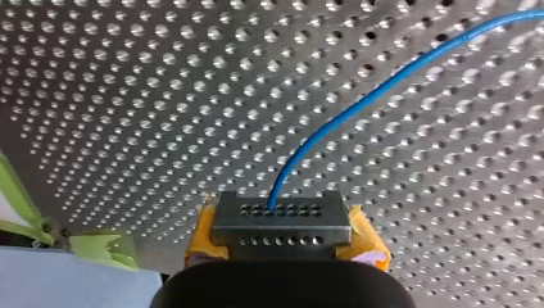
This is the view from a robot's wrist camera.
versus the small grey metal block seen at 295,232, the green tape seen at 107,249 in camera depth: farther
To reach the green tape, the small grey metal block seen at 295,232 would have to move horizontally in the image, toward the left.
